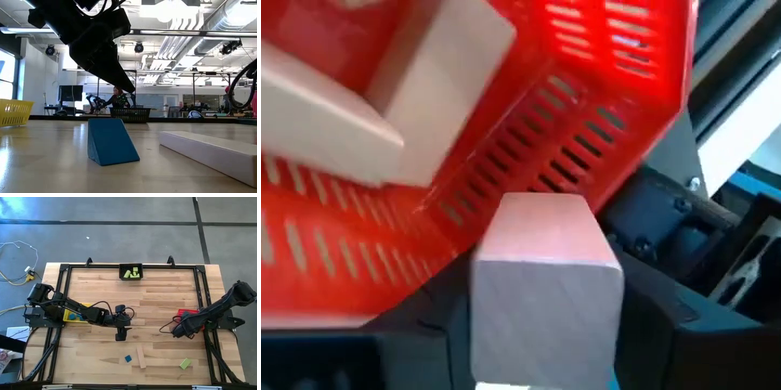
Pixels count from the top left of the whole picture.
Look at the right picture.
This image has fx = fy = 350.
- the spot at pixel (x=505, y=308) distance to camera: 7.5 centimeters.
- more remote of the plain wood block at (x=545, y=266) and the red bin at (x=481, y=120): The red bin.
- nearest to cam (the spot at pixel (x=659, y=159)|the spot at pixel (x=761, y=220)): The spot at pixel (x=761, y=220).
